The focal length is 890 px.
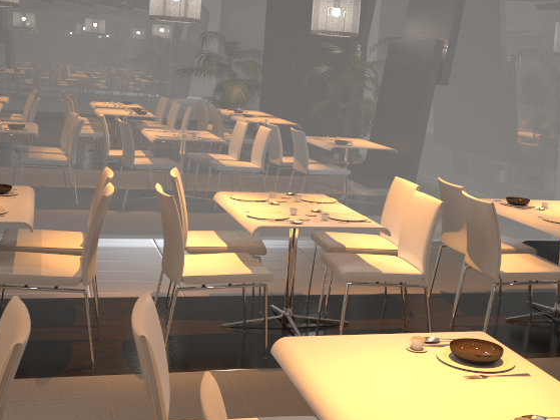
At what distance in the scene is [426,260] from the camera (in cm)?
506

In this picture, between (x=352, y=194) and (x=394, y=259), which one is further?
(x=352, y=194)

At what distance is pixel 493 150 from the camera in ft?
26.9

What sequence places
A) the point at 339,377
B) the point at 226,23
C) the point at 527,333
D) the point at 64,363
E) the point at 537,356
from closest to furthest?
the point at 339,377 < the point at 64,363 < the point at 537,356 < the point at 527,333 < the point at 226,23

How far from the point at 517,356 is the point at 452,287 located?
393 centimetres

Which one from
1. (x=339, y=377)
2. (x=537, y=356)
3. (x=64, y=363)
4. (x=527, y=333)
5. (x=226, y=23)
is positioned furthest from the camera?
(x=226, y=23)

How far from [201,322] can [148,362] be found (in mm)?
3118

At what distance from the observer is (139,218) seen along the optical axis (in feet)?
24.5

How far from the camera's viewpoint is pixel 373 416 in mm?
2303

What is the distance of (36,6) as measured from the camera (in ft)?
22.8

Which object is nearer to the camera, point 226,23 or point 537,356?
point 537,356

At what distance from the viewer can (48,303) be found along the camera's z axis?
224 inches

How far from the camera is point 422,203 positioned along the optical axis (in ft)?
17.4

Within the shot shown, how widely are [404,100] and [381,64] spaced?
1.30ft

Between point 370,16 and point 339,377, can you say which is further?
point 370,16

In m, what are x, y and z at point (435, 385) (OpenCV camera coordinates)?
(0.44, 0.49, 2.54)

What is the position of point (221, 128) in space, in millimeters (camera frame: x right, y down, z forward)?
(-489, -687, 7500)

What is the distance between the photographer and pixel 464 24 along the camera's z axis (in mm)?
7882

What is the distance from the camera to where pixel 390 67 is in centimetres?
778

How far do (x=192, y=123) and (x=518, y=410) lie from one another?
5.37 m

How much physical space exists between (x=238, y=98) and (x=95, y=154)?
4.12ft

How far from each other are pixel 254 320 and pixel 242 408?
4.10 ft

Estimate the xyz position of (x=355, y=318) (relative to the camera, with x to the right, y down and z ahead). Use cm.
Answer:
(48, 69, 575)
